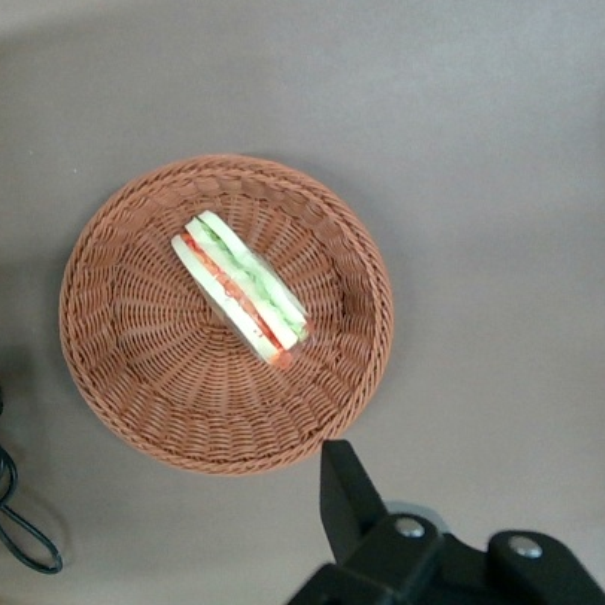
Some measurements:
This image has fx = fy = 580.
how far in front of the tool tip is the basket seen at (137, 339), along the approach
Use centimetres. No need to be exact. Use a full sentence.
Projected onto the approach axis, the distance from the fingertips to the basket seen at (137, 339) comes to 38 cm.
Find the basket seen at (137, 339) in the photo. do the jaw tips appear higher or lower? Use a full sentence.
The jaw tips are lower in the photo.
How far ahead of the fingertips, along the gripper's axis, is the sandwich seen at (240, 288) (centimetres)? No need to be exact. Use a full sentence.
Measured along the approach axis, the fingertips are short of the sandwich seen at (240, 288) by 30 cm.
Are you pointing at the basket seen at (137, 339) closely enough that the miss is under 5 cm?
no
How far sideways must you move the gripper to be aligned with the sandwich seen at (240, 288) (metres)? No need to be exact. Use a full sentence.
With respect to the gripper tips, the lateral displacement of the sandwich seen at (240, 288) is 0.02 m right.
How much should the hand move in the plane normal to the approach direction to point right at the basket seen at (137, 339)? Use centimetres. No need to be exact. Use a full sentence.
In gripper coordinates, pointing the fingers straight at the basket seen at (137, 339) calls for a shift of 8 cm left and 9 cm down.
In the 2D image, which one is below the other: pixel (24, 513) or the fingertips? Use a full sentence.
In the 2D image, pixel (24, 513) is below the fingertips.
